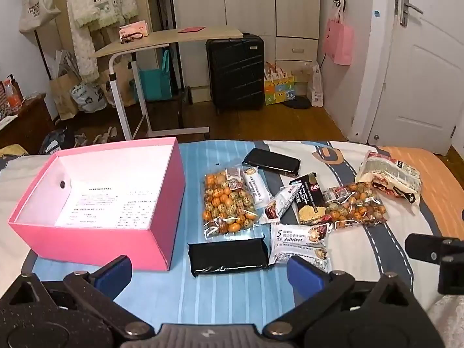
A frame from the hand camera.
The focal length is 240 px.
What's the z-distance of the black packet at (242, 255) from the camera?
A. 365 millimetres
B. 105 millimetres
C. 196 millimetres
A
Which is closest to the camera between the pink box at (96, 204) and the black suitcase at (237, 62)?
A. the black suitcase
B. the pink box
B
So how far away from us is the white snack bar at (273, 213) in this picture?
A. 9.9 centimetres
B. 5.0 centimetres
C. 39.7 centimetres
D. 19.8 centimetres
C
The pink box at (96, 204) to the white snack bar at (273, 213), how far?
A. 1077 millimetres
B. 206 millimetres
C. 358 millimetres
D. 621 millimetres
C
